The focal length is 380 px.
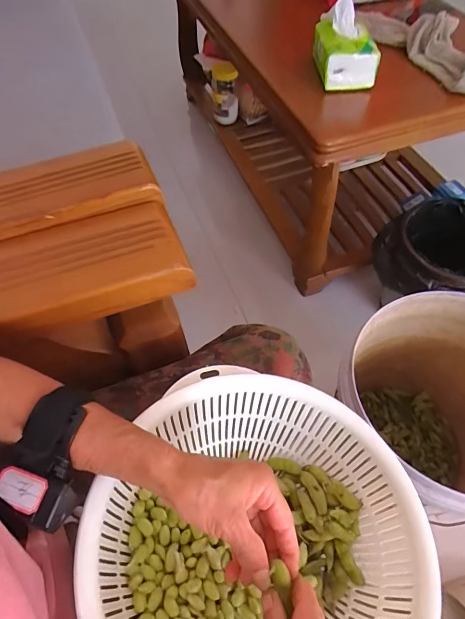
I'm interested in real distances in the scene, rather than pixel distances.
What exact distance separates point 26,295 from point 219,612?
32.6cm

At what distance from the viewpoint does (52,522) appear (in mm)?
261

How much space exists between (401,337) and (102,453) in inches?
22.78

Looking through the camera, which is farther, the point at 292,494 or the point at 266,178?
the point at 266,178

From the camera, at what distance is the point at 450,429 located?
741 millimetres

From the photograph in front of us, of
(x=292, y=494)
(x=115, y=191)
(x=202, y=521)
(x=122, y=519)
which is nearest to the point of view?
(x=202, y=521)

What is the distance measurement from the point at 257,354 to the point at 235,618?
0.800 ft

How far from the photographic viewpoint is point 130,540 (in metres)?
0.327

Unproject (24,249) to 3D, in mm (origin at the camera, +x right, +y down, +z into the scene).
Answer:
(-215, -62, 401)

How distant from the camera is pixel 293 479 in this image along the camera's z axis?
0.392 meters

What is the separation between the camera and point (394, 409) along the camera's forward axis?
793 millimetres

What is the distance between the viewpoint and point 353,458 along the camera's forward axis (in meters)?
0.368

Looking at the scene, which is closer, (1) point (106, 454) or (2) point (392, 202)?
(1) point (106, 454)

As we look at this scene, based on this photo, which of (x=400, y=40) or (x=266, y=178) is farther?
(x=266, y=178)

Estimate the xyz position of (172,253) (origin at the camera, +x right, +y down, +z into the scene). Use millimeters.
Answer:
(-61, -57, 396)

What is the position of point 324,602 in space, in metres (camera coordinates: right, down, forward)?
(0.082, 0.263, 0.330)

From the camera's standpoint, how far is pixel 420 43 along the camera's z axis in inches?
31.22

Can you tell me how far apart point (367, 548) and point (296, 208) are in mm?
1076

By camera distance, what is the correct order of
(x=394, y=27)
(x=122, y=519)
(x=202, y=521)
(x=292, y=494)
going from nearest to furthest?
1. (x=202, y=521)
2. (x=122, y=519)
3. (x=292, y=494)
4. (x=394, y=27)

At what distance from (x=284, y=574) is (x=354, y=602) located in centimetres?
11.0

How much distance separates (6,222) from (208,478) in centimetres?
34.7

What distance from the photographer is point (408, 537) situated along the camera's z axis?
1.010 ft

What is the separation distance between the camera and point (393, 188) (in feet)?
4.025
